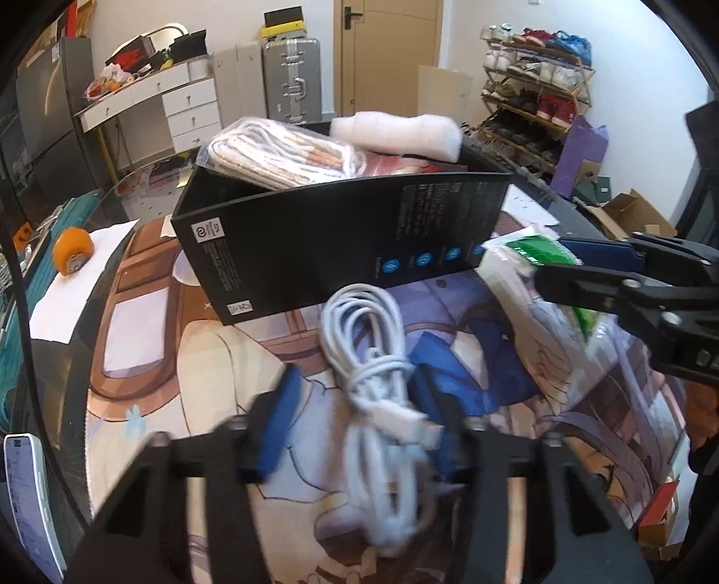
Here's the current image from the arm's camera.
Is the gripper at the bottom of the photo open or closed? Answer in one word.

Open

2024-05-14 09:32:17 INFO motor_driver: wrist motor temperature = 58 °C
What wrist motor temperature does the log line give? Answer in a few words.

58 °C

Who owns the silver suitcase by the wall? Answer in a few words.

Can't tell from the photo.

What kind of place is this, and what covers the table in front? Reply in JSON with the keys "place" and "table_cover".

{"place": "a room in a home", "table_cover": "a mat with a colorful cartoon-style print"}

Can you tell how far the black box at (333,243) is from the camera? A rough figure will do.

130 millimetres

